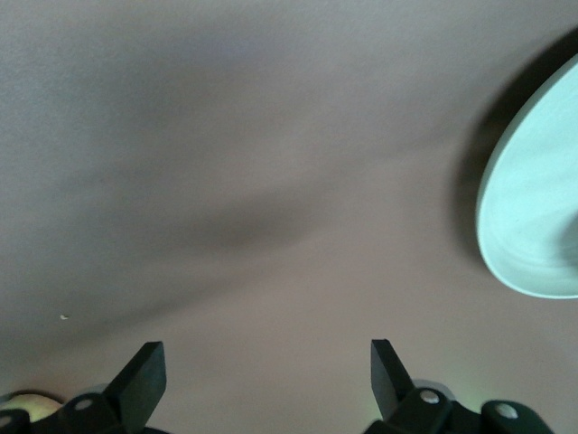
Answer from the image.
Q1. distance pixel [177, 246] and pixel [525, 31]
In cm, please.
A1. 26.6 centimeters

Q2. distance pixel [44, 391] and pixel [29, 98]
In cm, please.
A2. 30.2 centimeters

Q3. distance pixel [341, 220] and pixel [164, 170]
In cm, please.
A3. 13.1 centimeters

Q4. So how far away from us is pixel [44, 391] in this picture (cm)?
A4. 35.0 centimeters

